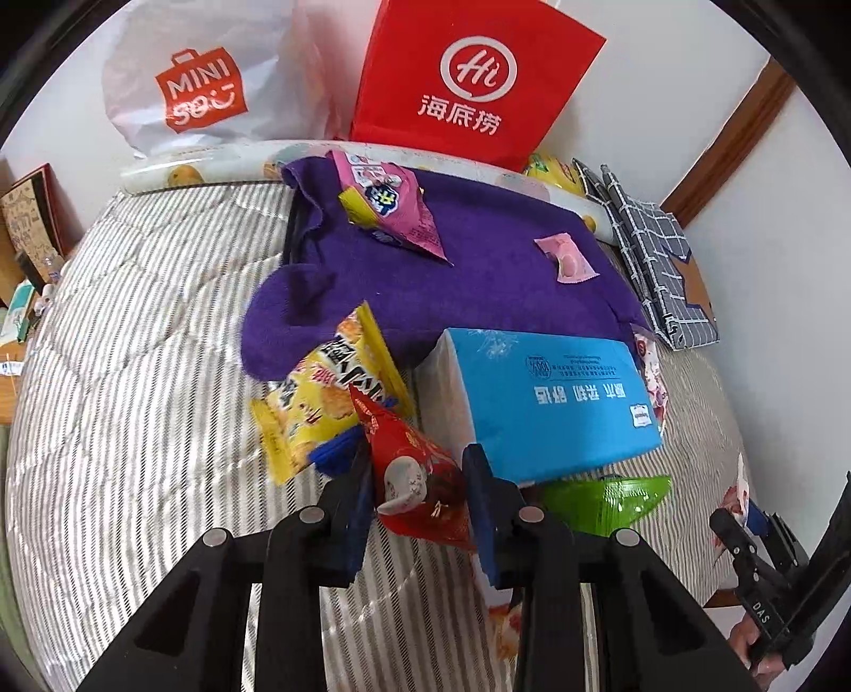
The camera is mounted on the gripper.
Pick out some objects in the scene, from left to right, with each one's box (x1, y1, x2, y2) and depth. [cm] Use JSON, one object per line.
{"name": "purple towel", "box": [241, 158, 646, 381], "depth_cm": 28.0}
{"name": "yellow snack bag", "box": [250, 301, 413, 484], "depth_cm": 13.9}
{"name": "small pink packet", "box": [331, 150, 448, 262], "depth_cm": 21.3}
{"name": "blue tissue box", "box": [414, 328, 662, 484], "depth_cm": 15.6}
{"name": "yellow snack bag", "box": [523, 152, 585, 198], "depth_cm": 38.2}
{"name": "small pink packet", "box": [535, 233, 598, 284], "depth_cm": 30.6}
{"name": "green plastic package", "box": [541, 475, 671, 537], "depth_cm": 14.5}
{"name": "black plaid fabric bag", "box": [573, 159, 719, 350], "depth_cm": 40.4}

